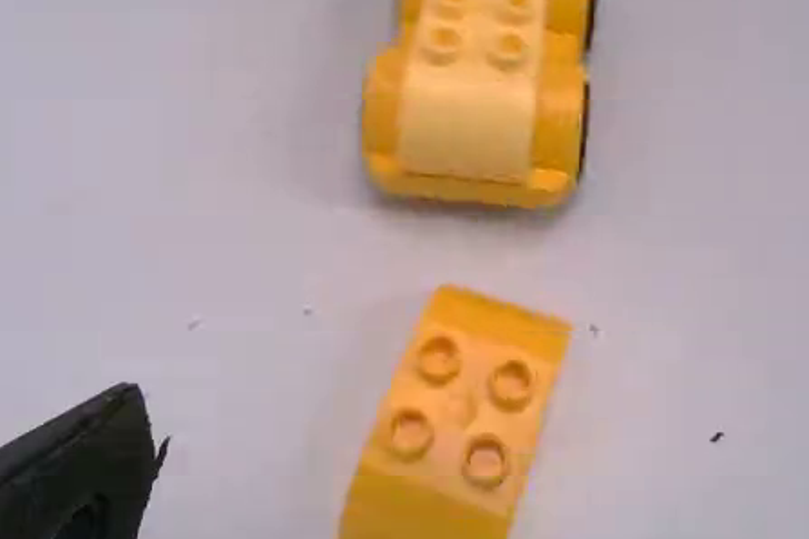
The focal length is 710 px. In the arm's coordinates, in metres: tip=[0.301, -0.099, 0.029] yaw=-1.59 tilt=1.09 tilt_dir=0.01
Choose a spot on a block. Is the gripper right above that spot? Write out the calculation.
Block: pixel (455, 436)
Going straight down, the gripper lands at: (514, 496)
Gap right in the picture ~ -0.012 m
Gap up in the picture ~ 0.011 m
Picture right, in the arm's axes = (cos(yaw), sin(yaw)) = (cos(-1.59), sin(-1.59)) = (-0.019, -1.000)
Picture up, in the arm's axes = (-sin(yaw), cos(yaw)) = (1.000, -0.019)
Move = gap right * picture right + gap up * picture up = -0.012 * (-0.019, -1.000) + 0.011 * (1.000, -0.019) = (0.011, 0.012) m
Goal = tip + move = (0.301, -0.099) + (0.011, 0.012) = (0.312, -0.087) m
Length of the move = sqrt(0.011**2 + 0.012**2) = 0.016 m
Lined up (within 0.02 m)? 0.016 < 0.02, so yes
